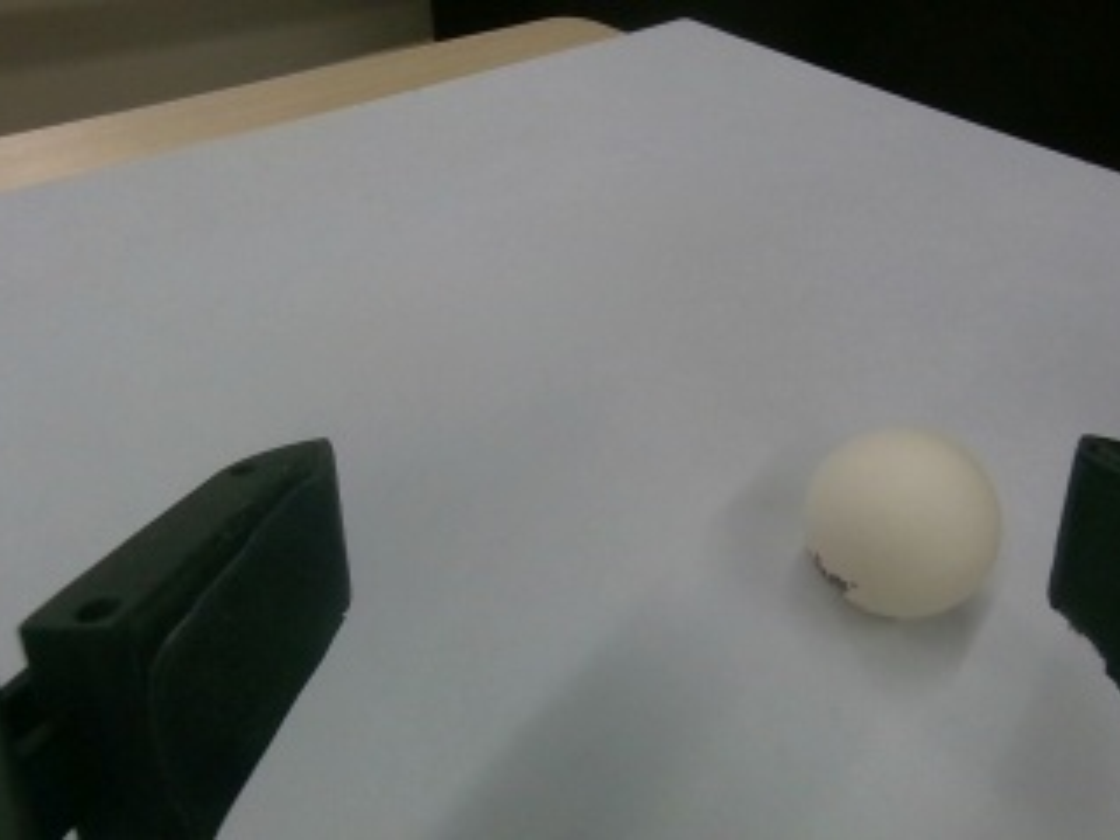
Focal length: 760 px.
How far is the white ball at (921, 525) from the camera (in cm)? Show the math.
True size: about 3.8 cm
Opposite edges: (806, 525), (999, 525)
Size in pixels = 999 - 806 = 193 px
Distance from the camera = focal length * true size / size in pixels = 760 * 3.8 / 193 = 15.0 cm
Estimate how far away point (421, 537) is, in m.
0.175
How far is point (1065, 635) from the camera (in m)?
0.169
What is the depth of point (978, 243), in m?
0.294
